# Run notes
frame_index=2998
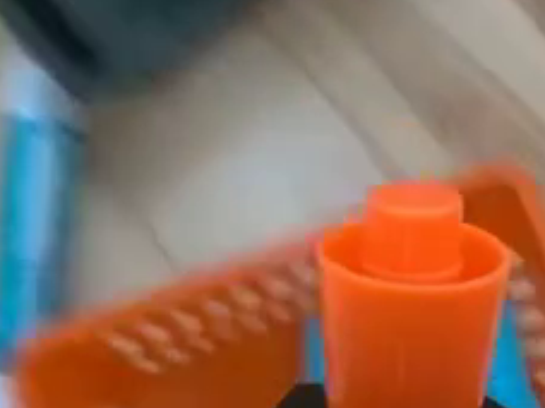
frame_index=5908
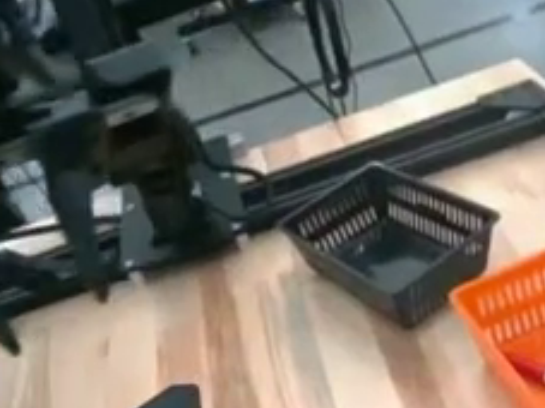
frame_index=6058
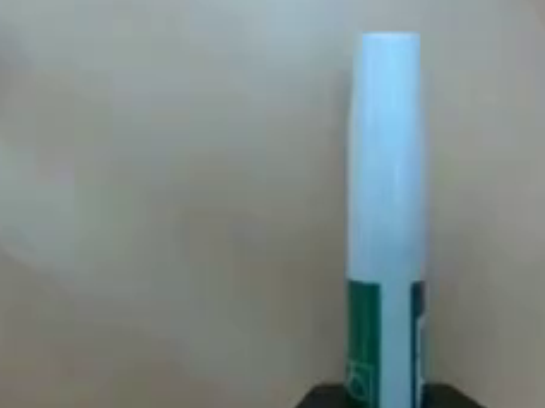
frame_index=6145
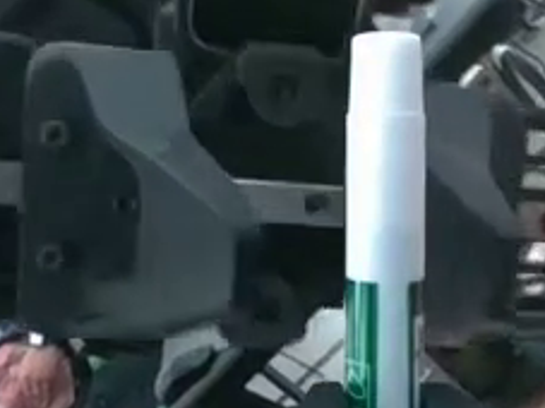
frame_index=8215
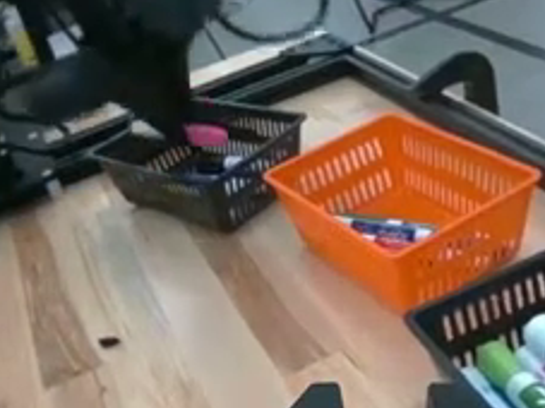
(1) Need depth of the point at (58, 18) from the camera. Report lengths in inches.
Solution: 22.3 in.
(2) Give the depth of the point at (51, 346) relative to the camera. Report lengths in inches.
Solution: 20.4 in.
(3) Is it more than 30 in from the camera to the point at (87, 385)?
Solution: No.
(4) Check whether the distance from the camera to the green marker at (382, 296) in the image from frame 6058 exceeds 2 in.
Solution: Yes.
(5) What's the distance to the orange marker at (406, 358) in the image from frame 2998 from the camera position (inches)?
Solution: 2.8 in.
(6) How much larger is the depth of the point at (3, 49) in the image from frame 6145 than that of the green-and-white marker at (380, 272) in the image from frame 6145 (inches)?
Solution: 3.0 in.
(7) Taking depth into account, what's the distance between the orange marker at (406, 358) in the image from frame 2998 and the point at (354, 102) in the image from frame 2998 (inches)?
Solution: 6.2 in.
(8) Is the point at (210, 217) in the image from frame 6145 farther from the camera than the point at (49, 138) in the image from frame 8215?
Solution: No.
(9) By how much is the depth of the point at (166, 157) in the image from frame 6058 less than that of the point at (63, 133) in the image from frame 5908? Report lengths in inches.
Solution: 8.8 in.
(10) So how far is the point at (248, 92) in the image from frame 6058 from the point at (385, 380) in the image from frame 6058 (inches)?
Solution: 1.7 in.
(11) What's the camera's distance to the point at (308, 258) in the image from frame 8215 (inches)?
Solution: 21.0 in.
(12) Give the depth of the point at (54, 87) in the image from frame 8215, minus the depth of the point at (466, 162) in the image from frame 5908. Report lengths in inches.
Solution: -9.2 in.
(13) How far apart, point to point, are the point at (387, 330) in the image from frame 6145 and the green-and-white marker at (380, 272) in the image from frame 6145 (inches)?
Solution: 0.3 in.
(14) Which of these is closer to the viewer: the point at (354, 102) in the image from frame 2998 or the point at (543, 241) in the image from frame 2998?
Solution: The point at (543, 241) in the image from frame 2998.
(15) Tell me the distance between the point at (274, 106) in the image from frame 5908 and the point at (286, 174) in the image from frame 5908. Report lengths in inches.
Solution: 84.2 in.
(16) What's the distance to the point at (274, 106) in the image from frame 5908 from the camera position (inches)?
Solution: 114.7 in.
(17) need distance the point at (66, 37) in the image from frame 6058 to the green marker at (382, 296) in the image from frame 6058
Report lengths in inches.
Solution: 2.2 in.
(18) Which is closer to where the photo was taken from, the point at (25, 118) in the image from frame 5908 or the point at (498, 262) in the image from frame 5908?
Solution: The point at (25, 118) in the image from frame 5908.
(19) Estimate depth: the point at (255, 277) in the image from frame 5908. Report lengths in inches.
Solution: 27.2 in.
